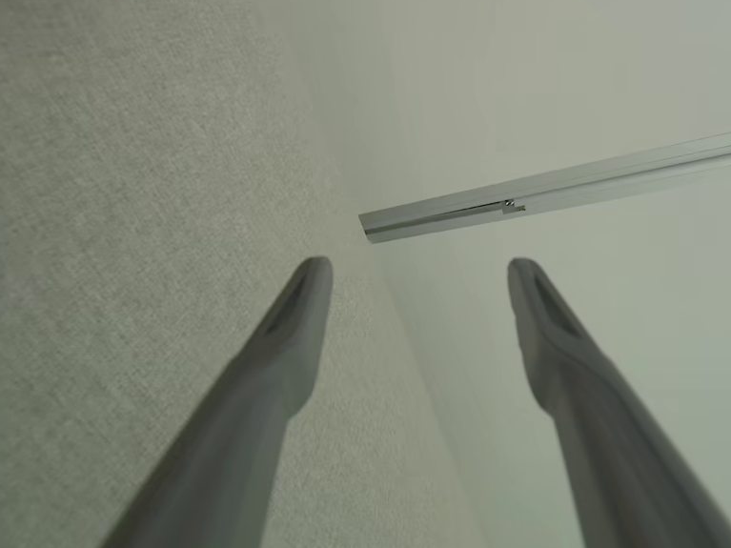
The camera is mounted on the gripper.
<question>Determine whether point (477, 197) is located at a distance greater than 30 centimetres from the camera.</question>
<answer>Yes.</answer>
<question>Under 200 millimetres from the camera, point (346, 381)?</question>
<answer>No.</answer>
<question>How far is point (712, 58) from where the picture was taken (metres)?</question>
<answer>The camera is 0.520 metres from point (712, 58).</answer>
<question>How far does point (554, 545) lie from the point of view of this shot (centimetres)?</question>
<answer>107.5 centimetres from the camera.</answer>
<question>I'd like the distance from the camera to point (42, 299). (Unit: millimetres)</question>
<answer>159 millimetres or so.</answer>
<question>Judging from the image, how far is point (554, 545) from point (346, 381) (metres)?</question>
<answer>About 1.042 metres, straight-line.</answer>
